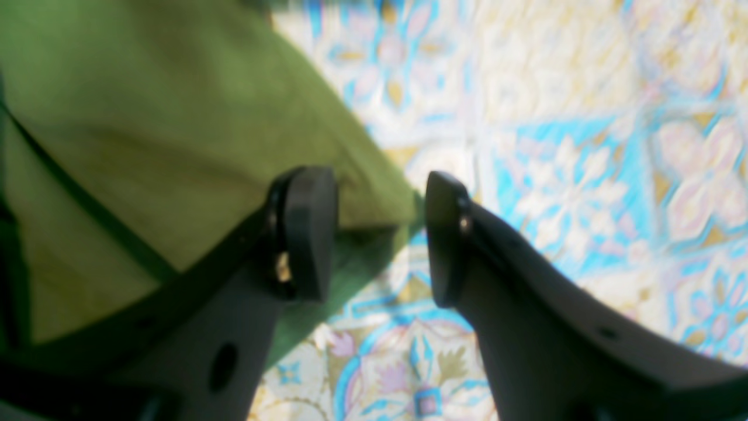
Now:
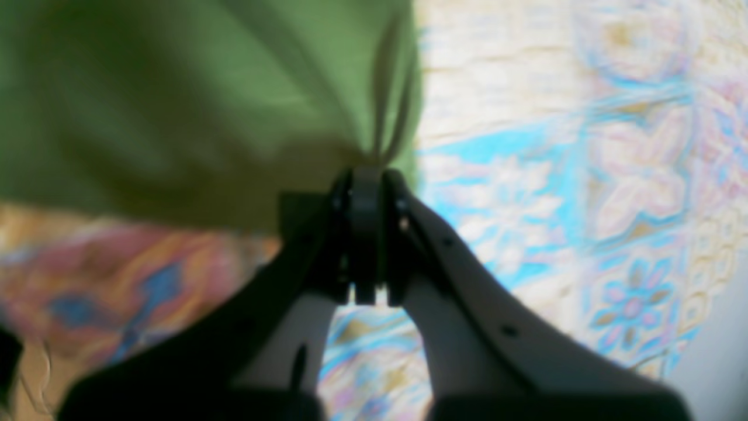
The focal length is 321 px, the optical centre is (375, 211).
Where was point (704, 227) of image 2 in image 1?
out of view
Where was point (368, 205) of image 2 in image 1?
moved
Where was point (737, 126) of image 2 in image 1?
out of view
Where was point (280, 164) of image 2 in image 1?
out of view
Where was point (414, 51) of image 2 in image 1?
out of view
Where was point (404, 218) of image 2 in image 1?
on the gripper
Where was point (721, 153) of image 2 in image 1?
out of view
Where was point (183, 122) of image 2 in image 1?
out of view
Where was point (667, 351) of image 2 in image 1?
out of view
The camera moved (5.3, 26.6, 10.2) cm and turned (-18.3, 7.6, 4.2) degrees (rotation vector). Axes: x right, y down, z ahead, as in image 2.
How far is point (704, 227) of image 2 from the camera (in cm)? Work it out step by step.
In image 1: out of view, so can't triangulate
Depth ≈ 21.2 cm
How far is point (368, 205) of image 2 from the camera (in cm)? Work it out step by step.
In image 1: it moved, so can't triangulate
Depth ≈ 9.2 cm
